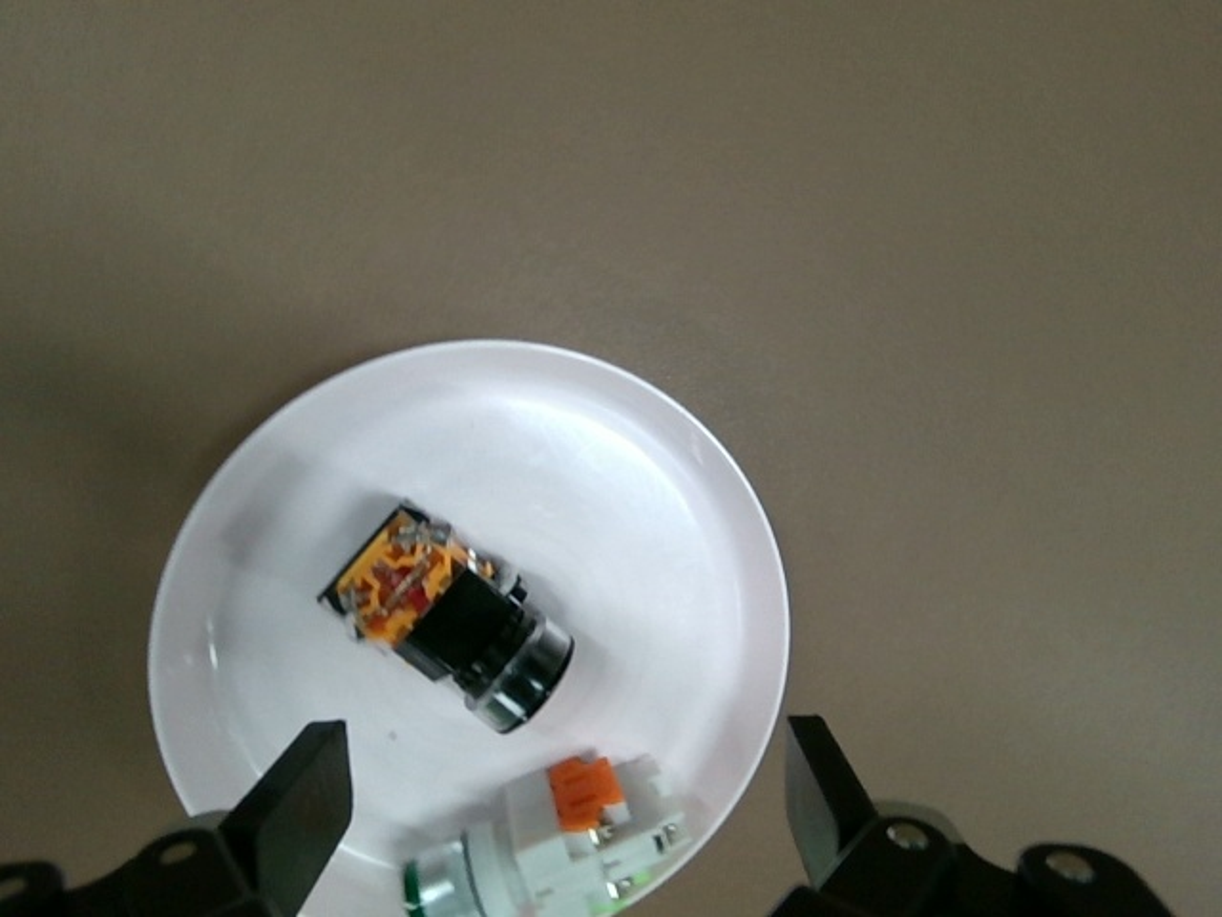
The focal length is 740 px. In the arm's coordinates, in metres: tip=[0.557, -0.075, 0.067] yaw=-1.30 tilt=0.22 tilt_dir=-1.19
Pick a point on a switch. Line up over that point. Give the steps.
Switch: at (447, 616)
Where the gripper would land: (542, 666)
Offset right in the picture: about -0.025 m
Offset up in the picture: about 0.015 m
Picture right, in the arm's axes = (cos(yaw), sin(yaw)) = (cos(-1.30), sin(-1.30)) = (0.267, -0.964)
Picture up, in the arm's axes = (-sin(yaw), cos(yaw)) = (0.964, 0.267)
Move = offset right * picture right + offset up * picture up = -0.025 * (0.267, -0.964) + 0.015 * (0.964, 0.267) = (0.008, 0.028) m
Target = tip + move = (0.557, -0.075) + (0.008, 0.028) = (0.565, -0.047) m
Length of the move = sqrt(0.008^2 + 0.028^2) = 0.029 m
Lined up already (within 0.02 m)? 0.029 >= 0.02, so no
